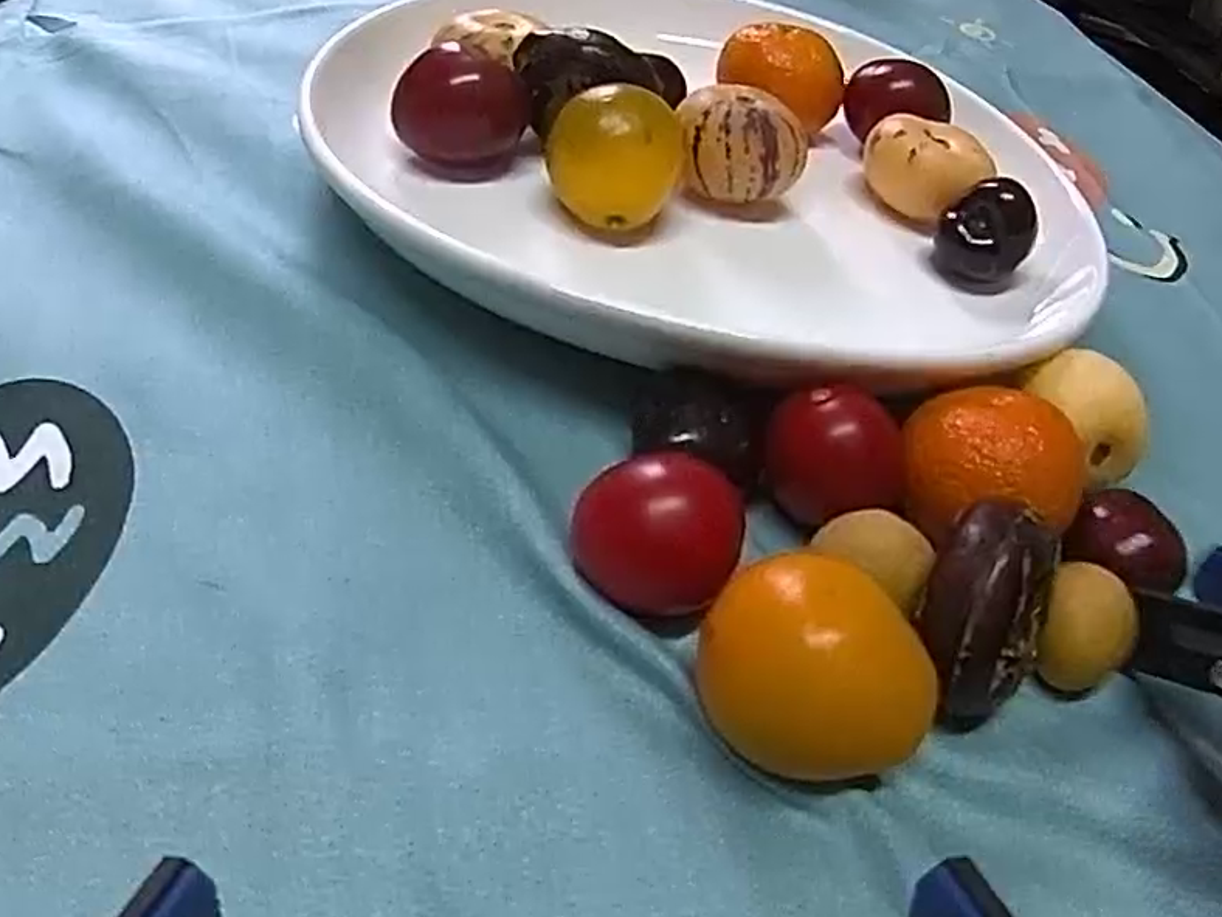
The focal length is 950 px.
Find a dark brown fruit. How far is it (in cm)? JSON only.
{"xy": [979, 616], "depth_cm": 15.4}
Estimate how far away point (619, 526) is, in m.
0.170
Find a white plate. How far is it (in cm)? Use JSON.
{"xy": [824, 287], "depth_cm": 25.5}
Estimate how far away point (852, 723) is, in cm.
14.7
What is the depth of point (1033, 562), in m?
0.161
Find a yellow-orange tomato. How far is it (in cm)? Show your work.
Pixel: (814, 678)
Edge pixels: (738, 573), (880, 771)
Span in the image = √((880 − 738)² + (771 − 573)²) = 244 px
Actual span ≈ 4.1 cm
Distance = focal length × actual span / span in the image = 950 × 4.1 / 244 = 16.0 cm
